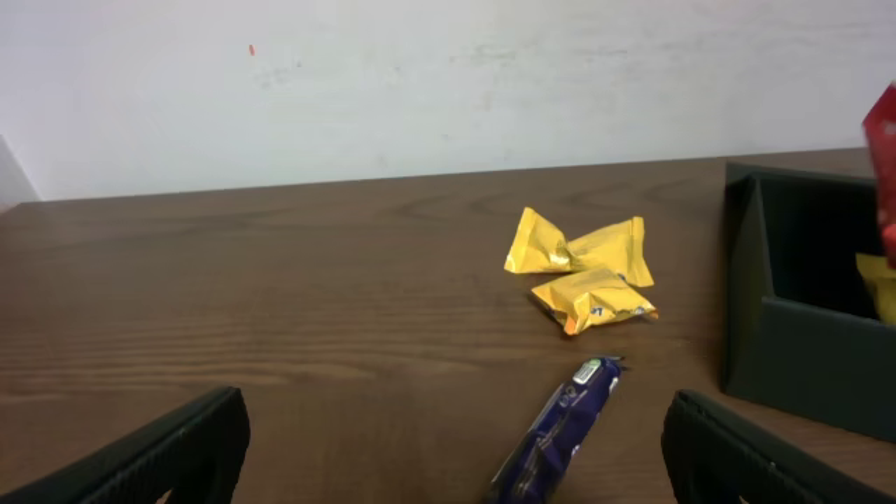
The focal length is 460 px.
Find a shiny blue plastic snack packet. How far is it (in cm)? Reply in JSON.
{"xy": [534, 469], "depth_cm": 21.6}
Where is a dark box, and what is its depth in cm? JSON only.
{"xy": [809, 349], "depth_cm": 23.9}
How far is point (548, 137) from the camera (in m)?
0.59
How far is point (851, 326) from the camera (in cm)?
22.2
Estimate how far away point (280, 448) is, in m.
0.27
